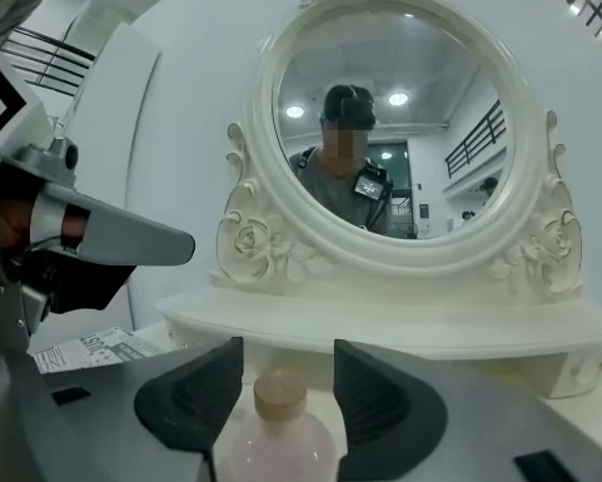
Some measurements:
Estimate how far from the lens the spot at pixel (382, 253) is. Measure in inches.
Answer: about 9.6 in
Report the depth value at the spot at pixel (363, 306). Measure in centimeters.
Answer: about 26.0 cm
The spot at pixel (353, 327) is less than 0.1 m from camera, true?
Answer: no
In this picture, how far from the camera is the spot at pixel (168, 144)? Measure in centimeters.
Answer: about 45.9 cm
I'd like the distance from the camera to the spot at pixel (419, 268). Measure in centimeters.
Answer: about 22.8 cm
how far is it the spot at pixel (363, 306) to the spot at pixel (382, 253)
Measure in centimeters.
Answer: about 8.1 cm
